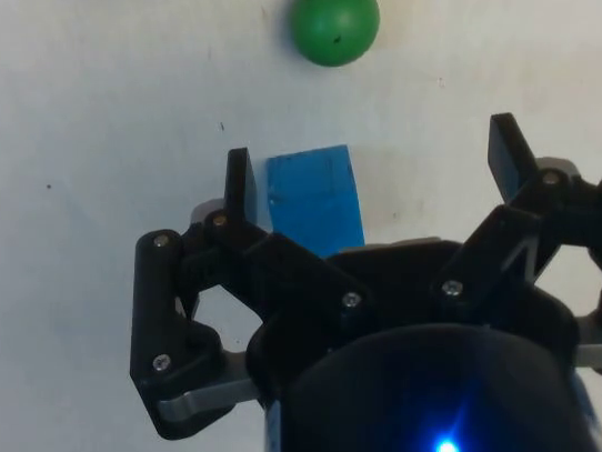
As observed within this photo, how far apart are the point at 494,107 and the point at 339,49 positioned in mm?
117

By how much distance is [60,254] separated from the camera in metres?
0.438

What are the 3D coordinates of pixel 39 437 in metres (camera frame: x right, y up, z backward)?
(-0.214, -0.173, -0.549)

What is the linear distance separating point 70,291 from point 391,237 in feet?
0.720

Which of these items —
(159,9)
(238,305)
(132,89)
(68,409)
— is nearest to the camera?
(159,9)

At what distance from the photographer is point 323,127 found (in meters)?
0.393

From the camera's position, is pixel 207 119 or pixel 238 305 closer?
pixel 207 119

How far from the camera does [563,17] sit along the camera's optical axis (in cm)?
36.4

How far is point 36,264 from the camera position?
0.441m

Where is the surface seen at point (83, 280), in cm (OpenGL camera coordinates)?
(-14.6, -3.7, -45.2)

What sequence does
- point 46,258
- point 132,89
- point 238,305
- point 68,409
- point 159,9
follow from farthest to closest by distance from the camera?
point 68,409 → point 238,305 → point 46,258 → point 132,89 → point 159,9

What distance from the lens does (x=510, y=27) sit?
36.5 cm

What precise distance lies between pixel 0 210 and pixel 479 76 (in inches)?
11.61

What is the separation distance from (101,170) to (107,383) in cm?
19.3

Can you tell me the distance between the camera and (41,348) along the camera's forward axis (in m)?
0.488

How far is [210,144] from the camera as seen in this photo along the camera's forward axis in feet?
1.298

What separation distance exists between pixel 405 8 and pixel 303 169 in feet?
0.330

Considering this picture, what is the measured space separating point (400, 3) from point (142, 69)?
0.140m

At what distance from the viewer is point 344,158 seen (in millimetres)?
388

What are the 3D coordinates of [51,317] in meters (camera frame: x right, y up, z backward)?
(-0.174, -0.064, -0.470)

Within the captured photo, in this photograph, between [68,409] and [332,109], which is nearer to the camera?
[332,109]

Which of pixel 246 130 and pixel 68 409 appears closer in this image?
pixel 246 130

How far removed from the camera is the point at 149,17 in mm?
350
